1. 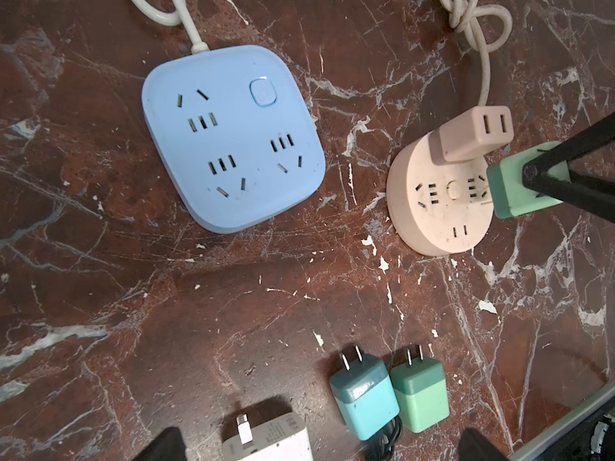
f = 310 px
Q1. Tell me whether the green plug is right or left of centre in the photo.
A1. right

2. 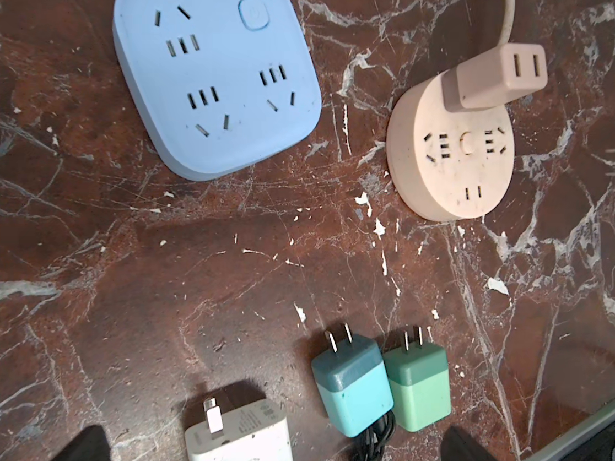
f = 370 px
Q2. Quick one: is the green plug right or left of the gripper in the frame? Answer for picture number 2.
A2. right

